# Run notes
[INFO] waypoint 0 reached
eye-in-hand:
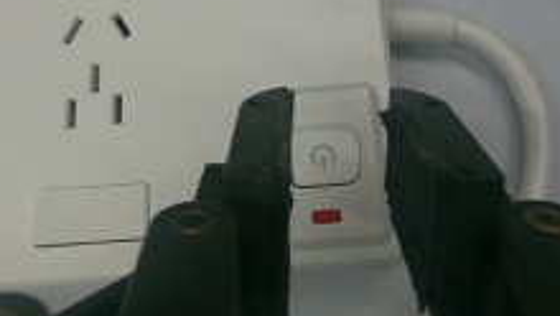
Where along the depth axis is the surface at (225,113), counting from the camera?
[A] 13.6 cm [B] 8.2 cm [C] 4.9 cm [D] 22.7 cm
A
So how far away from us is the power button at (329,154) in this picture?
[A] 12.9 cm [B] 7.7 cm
A
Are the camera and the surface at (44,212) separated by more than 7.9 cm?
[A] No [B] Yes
B
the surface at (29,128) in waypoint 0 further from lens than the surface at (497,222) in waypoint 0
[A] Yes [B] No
A
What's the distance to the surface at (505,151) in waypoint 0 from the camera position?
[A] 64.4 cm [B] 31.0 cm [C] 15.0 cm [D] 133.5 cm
C
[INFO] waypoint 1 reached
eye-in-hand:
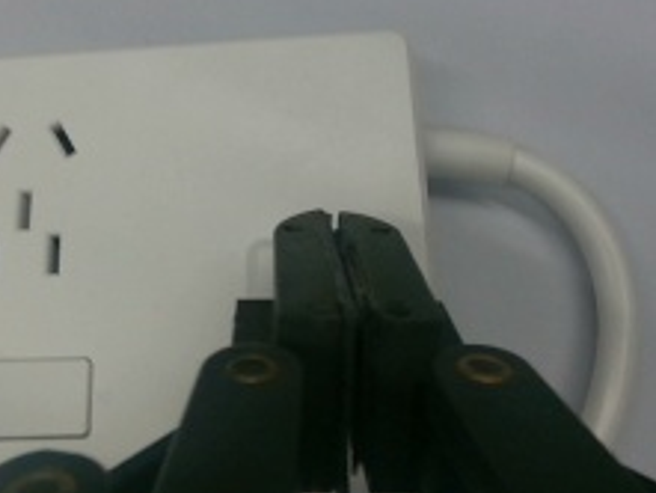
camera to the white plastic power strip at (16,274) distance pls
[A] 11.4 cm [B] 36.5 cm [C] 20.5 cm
A
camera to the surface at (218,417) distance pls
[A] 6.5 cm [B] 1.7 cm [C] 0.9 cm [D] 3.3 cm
A
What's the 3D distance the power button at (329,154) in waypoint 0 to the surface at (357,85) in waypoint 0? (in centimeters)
1.8 cm
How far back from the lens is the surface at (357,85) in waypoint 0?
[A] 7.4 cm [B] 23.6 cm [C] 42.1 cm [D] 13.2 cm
D
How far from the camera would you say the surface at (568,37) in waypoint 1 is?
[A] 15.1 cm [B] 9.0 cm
A
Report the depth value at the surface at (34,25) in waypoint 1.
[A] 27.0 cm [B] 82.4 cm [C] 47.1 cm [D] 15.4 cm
D
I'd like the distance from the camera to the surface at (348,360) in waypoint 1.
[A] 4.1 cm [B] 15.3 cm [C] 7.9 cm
C
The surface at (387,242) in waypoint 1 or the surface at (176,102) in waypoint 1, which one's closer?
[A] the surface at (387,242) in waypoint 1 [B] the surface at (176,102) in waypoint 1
A
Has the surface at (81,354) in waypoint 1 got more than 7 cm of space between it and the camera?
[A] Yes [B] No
A
